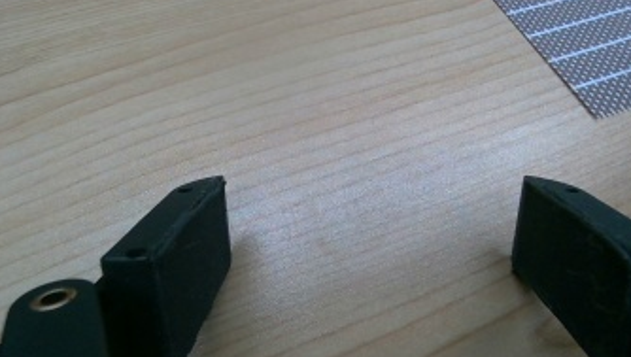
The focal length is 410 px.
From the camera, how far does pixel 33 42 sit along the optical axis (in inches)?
5.86

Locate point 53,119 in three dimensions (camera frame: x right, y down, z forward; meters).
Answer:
(-0.082, -0.018, 0.131)

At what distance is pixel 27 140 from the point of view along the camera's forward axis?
0.419ft

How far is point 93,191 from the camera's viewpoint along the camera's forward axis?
0.118 meters

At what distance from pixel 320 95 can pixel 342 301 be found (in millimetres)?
65

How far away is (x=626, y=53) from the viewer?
13.6 cm

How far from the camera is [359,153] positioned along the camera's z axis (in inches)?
4.73

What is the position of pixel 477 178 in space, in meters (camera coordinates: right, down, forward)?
(0.046, 0.000, 0.115)

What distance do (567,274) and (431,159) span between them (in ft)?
0.171

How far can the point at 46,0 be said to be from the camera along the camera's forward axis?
160 mm

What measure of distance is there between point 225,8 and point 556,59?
119mm

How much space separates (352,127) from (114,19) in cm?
9.9

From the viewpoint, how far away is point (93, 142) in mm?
126

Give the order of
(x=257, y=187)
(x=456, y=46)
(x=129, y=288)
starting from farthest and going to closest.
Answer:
(x=456, y=46) > (x=257, y=187) > (x=129, y=288)

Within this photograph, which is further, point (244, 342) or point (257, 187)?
point (257, 187)

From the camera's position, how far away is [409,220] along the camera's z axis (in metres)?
0.109

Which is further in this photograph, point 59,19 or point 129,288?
point 59,19

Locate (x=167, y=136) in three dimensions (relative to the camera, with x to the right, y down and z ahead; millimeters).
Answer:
(-45, -13, 126)

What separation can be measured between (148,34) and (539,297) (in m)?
0.146

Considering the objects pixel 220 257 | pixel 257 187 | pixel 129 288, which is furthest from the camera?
pixel 257 187

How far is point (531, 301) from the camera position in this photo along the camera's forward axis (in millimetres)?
97

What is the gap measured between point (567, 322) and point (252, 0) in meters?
0.143

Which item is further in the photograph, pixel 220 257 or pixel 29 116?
pixel 29 116
